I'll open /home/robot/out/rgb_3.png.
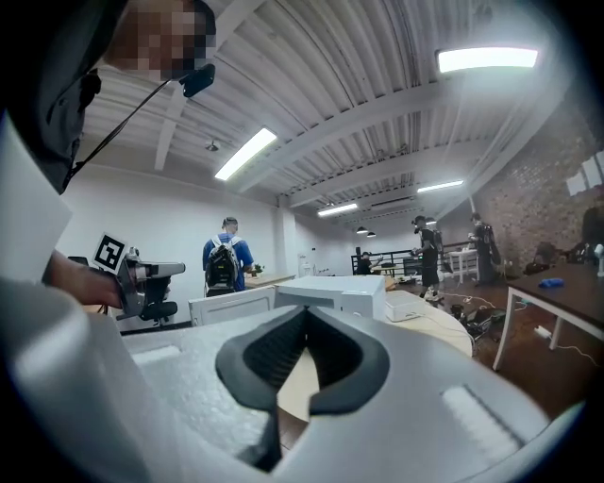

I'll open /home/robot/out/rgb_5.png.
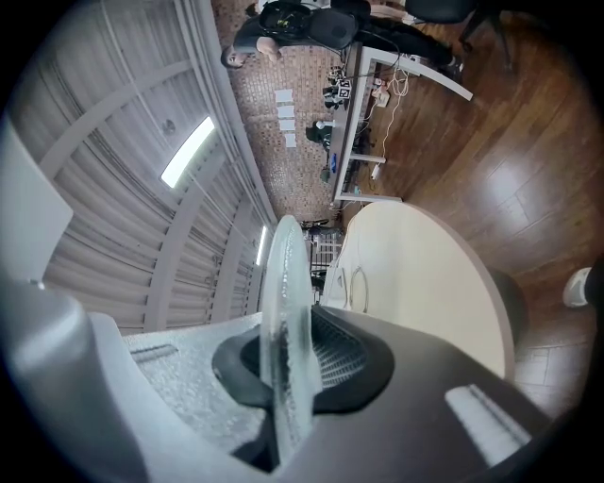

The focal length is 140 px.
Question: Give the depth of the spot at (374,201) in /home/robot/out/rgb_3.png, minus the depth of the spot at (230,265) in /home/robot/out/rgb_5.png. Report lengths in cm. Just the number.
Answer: 145

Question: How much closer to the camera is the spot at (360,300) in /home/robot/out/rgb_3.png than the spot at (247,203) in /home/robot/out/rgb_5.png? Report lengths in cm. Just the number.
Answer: 315

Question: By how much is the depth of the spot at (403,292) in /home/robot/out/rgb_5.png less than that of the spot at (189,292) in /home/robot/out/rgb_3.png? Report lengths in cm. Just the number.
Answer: 175

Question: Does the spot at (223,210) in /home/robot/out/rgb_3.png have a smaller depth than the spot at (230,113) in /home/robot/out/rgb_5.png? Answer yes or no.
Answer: no

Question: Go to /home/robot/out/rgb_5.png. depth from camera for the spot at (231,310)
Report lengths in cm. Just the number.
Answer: 322

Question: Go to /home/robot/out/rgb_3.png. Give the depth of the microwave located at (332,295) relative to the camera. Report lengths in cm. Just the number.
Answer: 45

